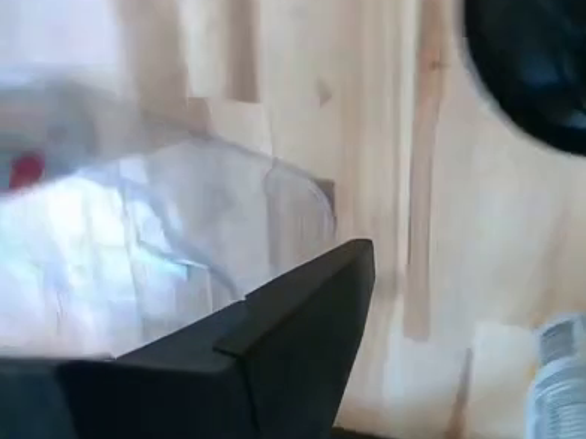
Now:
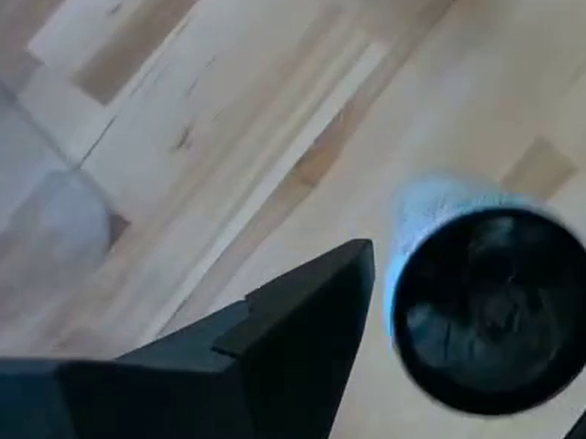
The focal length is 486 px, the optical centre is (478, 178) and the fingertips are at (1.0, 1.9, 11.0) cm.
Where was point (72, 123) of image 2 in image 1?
[247, 128]
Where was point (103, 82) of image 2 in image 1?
[244, 85]
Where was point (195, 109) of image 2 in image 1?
[313, 63]
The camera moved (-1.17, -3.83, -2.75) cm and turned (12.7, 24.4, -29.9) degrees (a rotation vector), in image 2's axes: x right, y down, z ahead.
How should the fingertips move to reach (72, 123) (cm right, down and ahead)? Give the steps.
Same point in image 1: (247, 128)
Lens distortion: small
Corrected for the turn = (247, 128) rotated by (-12.7, -24.4, 29.9) degrees = (-16, 25)
Shift in y = 25 - 123 = -98 px
Pixels from centre = 25 - 178 = -153 px
Depth = (focal length * move down - pixels from centre * move ahead) / shift = (486 * (-3.83) - (-153) * (-2.75)) / (-98) = (-1861.38 - 420.75) / (-98) = -2282.13 / (-98) = 23.3 cm
Right of the camera ~ -19.8 cm
Down from the camera ~ -2.7 cm
Offset = (right, down, depth) - fingertips = (-19.8, -2.7, 23.3) - (1.0, 1.9, 11.0) = (-20.8, -4.6, 12.3) cm
Between the fingers? no
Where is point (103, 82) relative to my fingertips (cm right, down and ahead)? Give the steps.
Same point in image 1: (244, 85)
Lens distortion: small
Corrected for the turn = (244, 85) rotated by (-12.7, -24.4, 29.9) degrees = (21, -18)
Shift in y = -18 - 82 = -100 px
Pixels from centre = -18 - 178 = -196 px
Depth = (focal length * move down - pixels from centre * move ahead) / shift = (486 * (-3.83) - (-196) * (-2.75)) / (-100) = (-1861.38 - 539) / (-100) = -2400.38 / (-100) = 24.0 cm
Right of the camera ~ -18.8 cm
Down from the camera ~ -4.8 cm
Offset = (right, down, depth) - fingertips = (-18.8, -4.8, 24.0) - (1.0, 1.9, 11.0) = (-19.8, -6.7, 13.0) cm
Between the fingers? no
